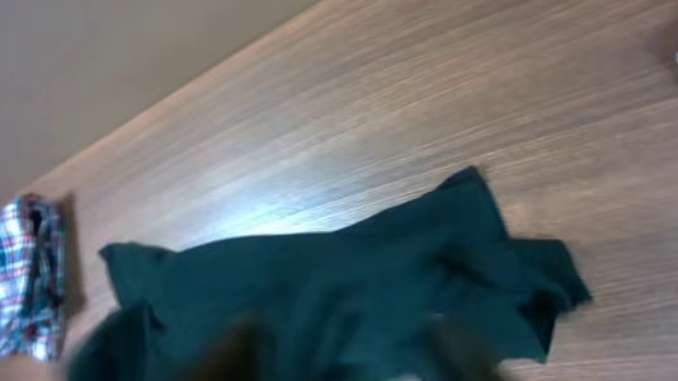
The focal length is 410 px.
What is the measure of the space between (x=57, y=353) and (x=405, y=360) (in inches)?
22.25

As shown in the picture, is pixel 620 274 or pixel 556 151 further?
pixel 556 151

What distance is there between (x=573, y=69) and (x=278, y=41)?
0.322m

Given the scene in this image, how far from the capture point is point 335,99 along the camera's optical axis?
43.8 centimetres

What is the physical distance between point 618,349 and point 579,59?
22.2 centimetres

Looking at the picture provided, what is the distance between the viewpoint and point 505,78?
1.150ft

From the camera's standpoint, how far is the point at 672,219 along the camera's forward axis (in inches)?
11.04

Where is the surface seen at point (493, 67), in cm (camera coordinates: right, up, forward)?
(13.7, 10.9, 35.7)

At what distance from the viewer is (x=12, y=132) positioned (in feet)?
1.938

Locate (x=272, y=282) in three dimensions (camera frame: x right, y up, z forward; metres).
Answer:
(-0.067, -0.093, 0.420)

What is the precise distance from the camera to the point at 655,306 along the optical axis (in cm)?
28.0

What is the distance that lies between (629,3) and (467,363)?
363 mm

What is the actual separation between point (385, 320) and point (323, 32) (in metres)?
0.313

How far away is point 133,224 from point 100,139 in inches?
6.82

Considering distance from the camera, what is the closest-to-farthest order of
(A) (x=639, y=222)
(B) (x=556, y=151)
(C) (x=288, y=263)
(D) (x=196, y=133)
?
(A) (x=639, y=222) < (B) (x=556, y=151) < (C) (x=288, y=263) < (D) (x=196, y=133)

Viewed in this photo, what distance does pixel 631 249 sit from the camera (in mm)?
290

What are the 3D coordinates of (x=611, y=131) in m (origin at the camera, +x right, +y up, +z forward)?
(0.209, 0.045, 0.306)

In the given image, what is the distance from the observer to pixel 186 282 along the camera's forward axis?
0.470 meters

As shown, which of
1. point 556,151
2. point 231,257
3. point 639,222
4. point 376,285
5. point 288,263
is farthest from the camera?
point 231,257

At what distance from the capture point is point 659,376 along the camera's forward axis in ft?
0.900

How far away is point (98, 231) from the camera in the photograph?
0.628 meters

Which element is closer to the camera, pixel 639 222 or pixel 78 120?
pixel 639 222
